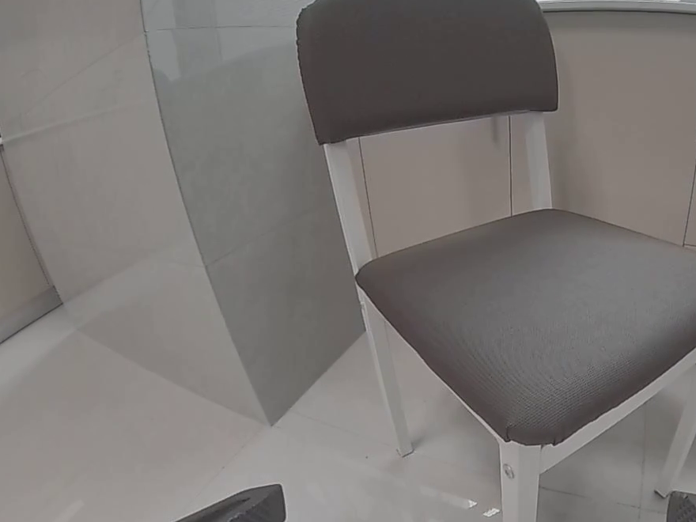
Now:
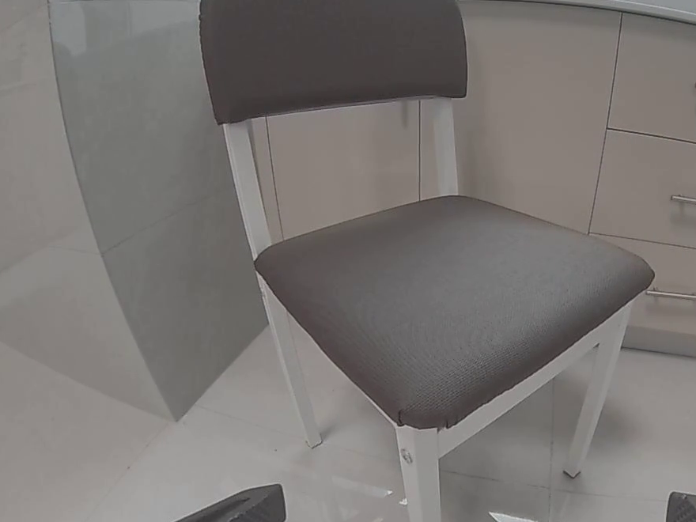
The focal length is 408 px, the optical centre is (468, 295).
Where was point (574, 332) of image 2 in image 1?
[679, 349]
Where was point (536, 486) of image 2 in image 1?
[625, 505]
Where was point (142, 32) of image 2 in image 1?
[238, 58]
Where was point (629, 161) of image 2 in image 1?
out of view
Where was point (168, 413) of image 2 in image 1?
[263, 417]
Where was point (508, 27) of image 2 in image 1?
[593, 37]
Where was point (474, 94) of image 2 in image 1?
[564, 107]
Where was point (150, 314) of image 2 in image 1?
[250, 323]
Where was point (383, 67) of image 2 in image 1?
[475, 84]
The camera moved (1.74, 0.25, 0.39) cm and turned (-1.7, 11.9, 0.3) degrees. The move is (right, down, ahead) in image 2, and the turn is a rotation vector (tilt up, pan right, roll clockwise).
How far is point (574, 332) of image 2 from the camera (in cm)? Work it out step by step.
Same point in image 1: (679, 349)
Lens distortion: too large to triangulate
Estimated depth ≈ 37.1 cm
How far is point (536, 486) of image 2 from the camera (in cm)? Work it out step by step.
Same point in image 1: (625, 505)
Lens distortion: too large to triangulate
Estimated depth ≈ 69.7 cm
